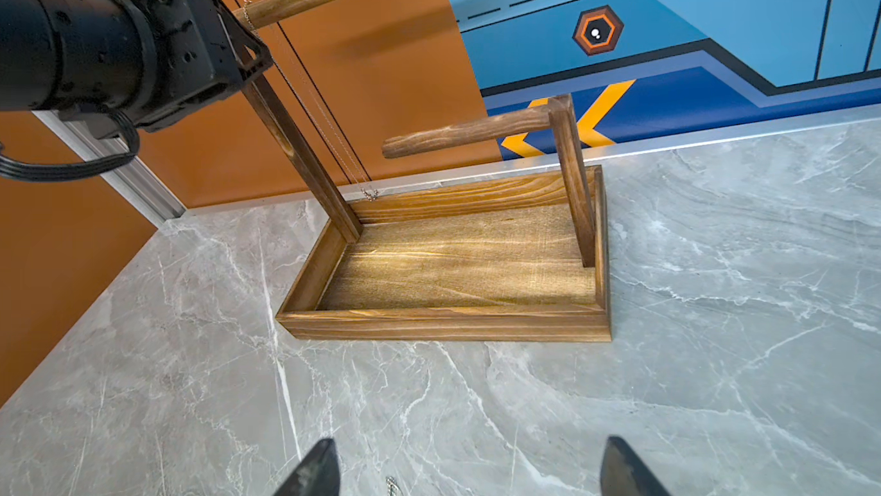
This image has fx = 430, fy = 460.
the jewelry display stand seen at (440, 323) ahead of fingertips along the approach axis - 221 millimetres
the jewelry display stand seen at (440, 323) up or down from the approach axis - Down
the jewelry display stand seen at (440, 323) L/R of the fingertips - Left
